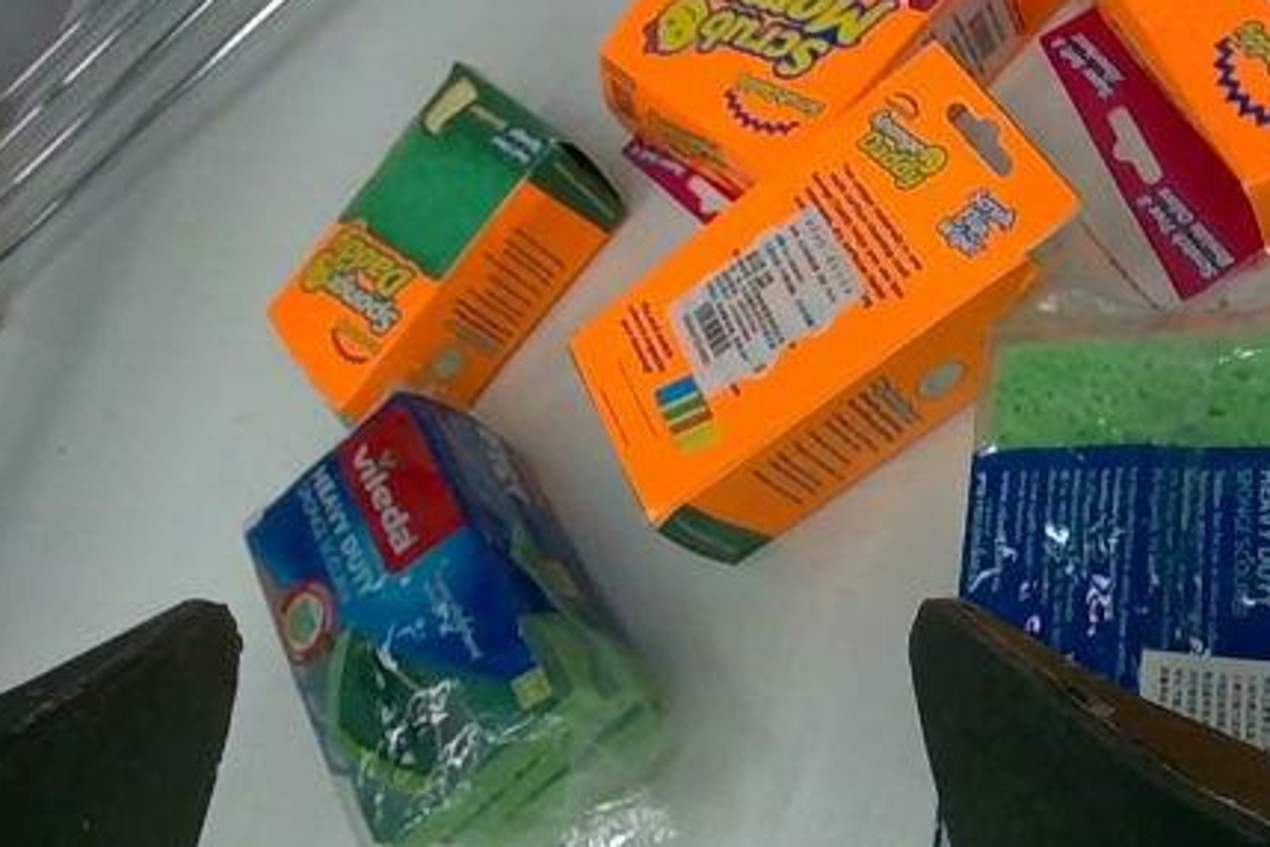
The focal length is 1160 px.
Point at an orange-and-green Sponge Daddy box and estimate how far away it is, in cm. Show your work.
Location: (806, 339)
Edges: (633, 482), (1034, 150)
Size in pixels = √((1034 - 633)² + (482 - 150)²) = 521 px
Actual size ≈ 13.0 cm
Distance from the camera = focal length × actual size / size in pixels = 1160 × 13.0 / 521 = 28.9 cm
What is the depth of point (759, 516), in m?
0.322
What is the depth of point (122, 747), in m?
0.117
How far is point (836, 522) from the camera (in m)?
0.328
